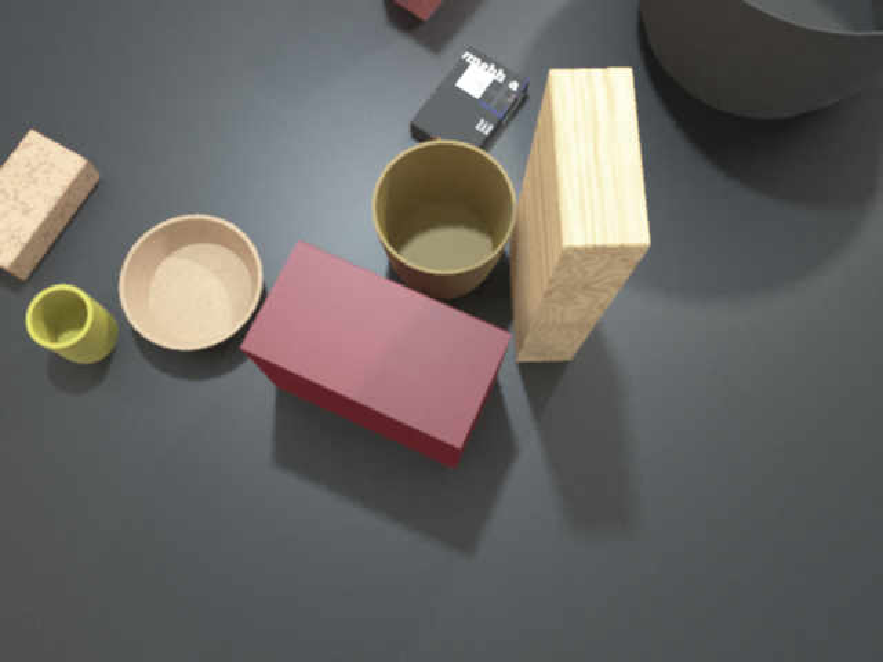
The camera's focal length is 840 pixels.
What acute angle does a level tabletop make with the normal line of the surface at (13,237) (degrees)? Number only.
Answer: 90
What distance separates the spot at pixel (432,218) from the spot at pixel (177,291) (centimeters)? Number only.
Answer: 14
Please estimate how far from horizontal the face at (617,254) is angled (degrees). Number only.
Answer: 90
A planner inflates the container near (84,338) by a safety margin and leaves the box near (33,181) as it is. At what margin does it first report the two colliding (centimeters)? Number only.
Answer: 3
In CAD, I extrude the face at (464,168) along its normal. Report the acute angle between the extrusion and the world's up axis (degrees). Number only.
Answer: 84
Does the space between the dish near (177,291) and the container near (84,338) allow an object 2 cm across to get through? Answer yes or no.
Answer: No
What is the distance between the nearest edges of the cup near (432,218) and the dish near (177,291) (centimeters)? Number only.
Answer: 6
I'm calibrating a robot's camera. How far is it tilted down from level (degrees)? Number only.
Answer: 75
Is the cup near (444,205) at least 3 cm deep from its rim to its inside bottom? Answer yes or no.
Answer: Yes
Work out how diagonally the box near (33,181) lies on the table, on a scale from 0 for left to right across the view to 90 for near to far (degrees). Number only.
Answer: 61
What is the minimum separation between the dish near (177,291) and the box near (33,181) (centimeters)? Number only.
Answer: 5
